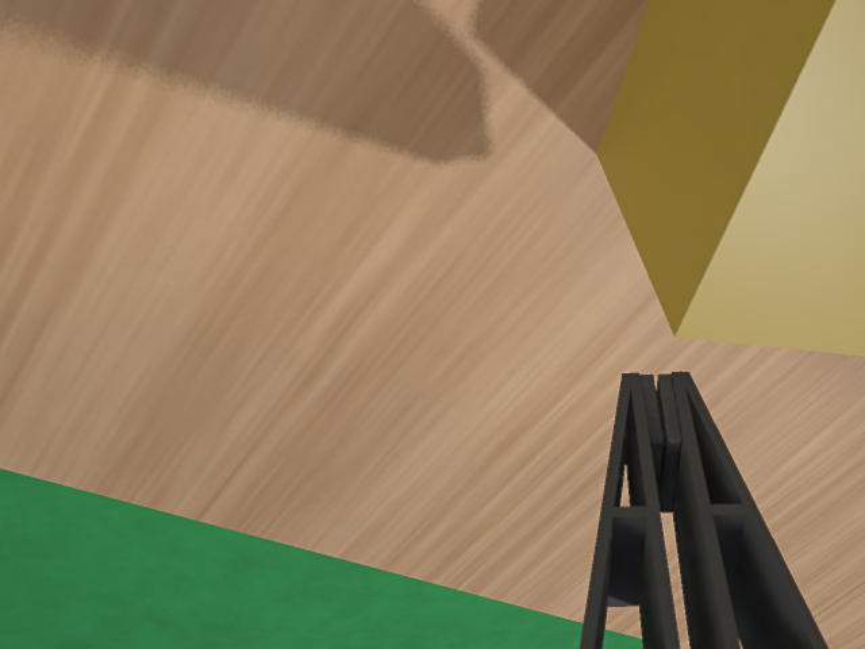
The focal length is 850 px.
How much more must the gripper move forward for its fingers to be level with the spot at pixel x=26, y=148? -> Roughly 1.5 inches ahead of the tips.
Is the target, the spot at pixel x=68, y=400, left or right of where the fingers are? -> Left for the spot at pixel x=68, y=400.
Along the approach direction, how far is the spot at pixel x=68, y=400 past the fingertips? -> About 1.4 inches.
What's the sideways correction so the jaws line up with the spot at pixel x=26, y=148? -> It comes to 4.2 inches to the left.
